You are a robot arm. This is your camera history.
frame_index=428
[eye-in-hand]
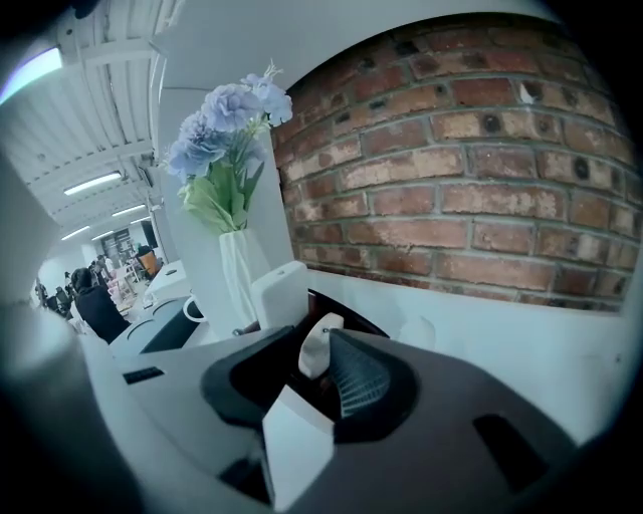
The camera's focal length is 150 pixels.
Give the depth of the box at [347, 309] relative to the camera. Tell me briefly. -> The depth of the box at [347, 309] is 164 millimetres.
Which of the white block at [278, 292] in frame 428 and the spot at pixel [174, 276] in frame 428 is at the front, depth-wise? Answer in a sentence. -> Depth-wise, of the white block at [278, 292] in frame 428 and the spot at pixel [174, 276] in frame 428, the nearer is the white block at [278, 292] in frame 428.
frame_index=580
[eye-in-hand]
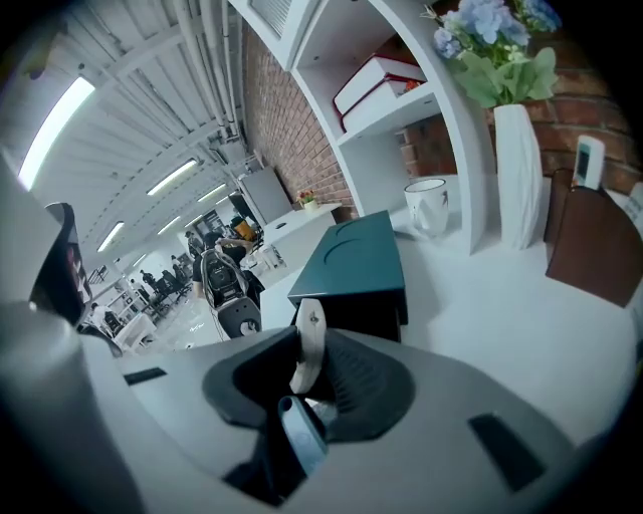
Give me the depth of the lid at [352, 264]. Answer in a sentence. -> The camera sees the lid at [352, 264] at a depth of 205 millimetres.
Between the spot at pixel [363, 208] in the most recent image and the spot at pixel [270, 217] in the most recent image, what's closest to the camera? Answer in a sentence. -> Comparing the spot at pixel [363, 208] in the most recent image with the spot at pixel [270, 217] in the most recent image, the nearer to the camera is the spot at pixel [363, 208] in the most recent image.
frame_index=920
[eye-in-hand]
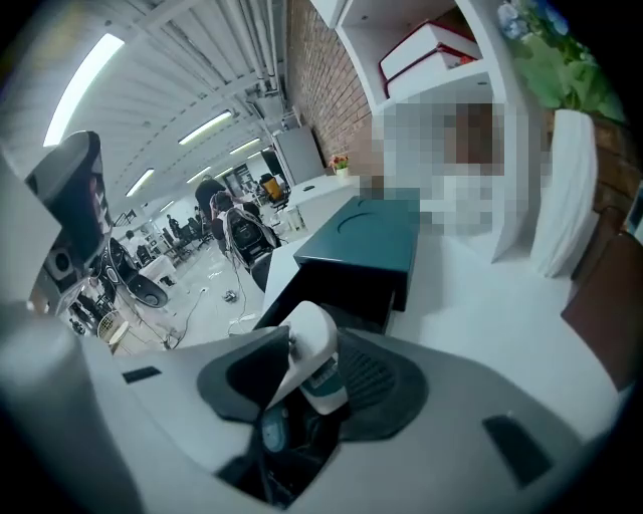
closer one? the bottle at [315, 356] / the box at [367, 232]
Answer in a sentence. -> Between the bottle at [315, 356] and the box at [367, 232], the one that comes first in depth is the bottle.
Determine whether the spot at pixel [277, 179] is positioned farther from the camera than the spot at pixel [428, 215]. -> yes
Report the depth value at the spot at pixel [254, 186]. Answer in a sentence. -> The scene depth at the spot at pixel [254, 186] is 3841 millimetres.
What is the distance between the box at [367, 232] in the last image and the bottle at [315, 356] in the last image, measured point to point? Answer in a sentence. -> Going straight from the box at [367, 232] in the last image to the bottle at [315, 356] in the last image covers 162 millimetres.
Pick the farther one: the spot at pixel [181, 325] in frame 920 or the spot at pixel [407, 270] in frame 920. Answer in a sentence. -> Of the spot at pixel [181, 325] in frame 920 and the spot at pixel [407, 270] in frame 920, the one sitting further away is the spot at pixel [181, 325] in frame 920.
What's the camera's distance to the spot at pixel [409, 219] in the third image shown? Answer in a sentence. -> The distance between the lens and the spot at pixel [409, 219] in the third image shown is 189 millimetres.
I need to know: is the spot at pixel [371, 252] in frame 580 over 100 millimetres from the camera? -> yes
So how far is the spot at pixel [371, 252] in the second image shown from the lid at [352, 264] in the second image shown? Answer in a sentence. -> The straight-line distance between the spot at pixel [371, 252] in the second image shown and the lid at [352, 264] in the second image shown is 34 millimetres.
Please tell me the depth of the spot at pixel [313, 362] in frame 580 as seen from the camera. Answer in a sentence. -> Looking through the camera, the spot at pixel [313, 362] in frame 580 is about 98 millimetres away.
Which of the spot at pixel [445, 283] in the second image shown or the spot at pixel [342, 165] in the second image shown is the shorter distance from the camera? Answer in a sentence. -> Depth-wise, of the spot at pixel [445, 283] in the second image shown and the spot at pixel [342, 165] in the second image shown, the nearer is the spot at pixel [445, 283] in the second image shown.
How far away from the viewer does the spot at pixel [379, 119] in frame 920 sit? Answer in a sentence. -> Looking through the camera, the spot at pixel [379, 119] in frame 920 is about 258 millimetres away.
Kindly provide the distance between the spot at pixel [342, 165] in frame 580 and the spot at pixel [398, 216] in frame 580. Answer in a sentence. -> Between the spot at pixel [342, 165] in frame 580 and the spot at pixel [398, 216] in frame 580, the distance is 209 millimetres.
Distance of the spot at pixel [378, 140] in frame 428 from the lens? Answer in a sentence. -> Along the camera's viewing axis, the spot at pixel [378, 140] in frame 428 is 225 millimetres out.
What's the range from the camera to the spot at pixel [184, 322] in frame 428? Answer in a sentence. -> Measured from the camera, the spot at pixel [184, 322] in frame 428 is 279 millimetres away.
